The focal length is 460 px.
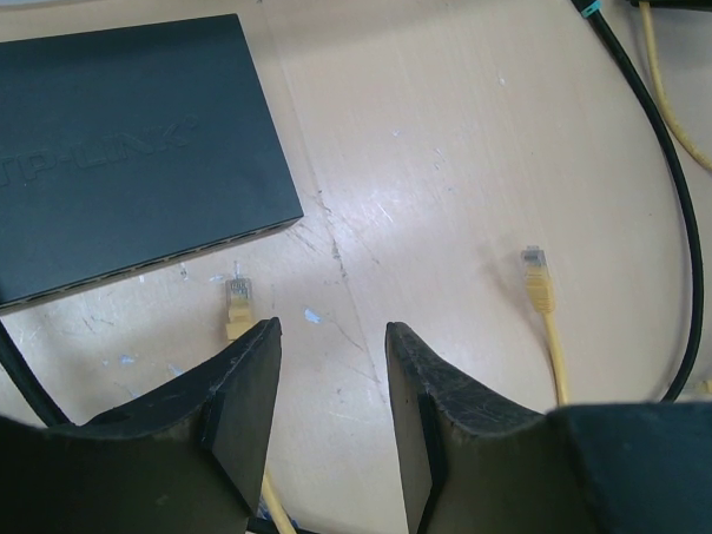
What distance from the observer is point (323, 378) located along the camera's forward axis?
236 millimetres

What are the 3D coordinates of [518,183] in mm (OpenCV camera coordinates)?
(102, -52, 291)

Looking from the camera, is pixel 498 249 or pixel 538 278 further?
pixel 498 249

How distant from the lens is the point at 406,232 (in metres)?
0.261

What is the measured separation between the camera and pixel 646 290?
1.051 ft

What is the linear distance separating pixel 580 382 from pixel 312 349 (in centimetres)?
17.8

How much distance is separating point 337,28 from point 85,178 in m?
0.157

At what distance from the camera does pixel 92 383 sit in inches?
7.87

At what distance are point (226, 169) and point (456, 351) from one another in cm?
15.9

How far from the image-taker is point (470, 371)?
0.874ft

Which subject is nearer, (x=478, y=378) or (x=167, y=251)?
(x=167, y=251)

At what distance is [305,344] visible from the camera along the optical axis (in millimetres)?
235

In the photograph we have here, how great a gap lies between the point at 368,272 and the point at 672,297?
0.767 feet

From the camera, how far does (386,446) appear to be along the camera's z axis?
0.800 feet

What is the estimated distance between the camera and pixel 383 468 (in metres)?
0.242

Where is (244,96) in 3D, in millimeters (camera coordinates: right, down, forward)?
(-51, -78, 212)

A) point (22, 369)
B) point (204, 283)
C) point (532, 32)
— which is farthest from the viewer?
point (532, 32)

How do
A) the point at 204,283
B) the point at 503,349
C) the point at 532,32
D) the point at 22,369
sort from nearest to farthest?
1. the point at 22,369
2. the point at 204,283
3. the point at 503,349
4. the point at 532,32

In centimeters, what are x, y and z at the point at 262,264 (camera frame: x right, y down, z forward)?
(-4.7, -0.1, 23.1)

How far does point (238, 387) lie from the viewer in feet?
0.310

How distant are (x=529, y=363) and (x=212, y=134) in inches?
8.67

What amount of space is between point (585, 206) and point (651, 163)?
0.243 feet

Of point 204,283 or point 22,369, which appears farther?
point 204,283
